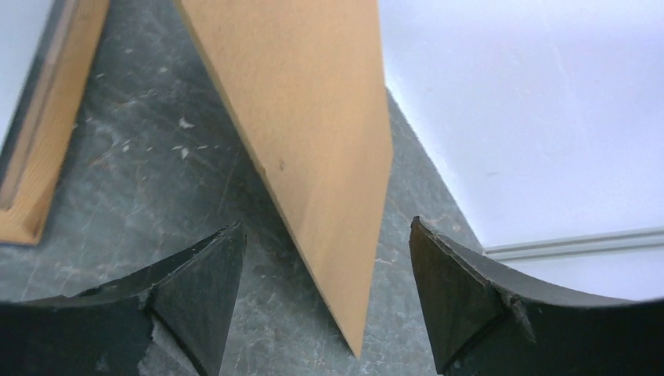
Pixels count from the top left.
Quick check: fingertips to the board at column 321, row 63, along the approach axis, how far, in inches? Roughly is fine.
4 inches
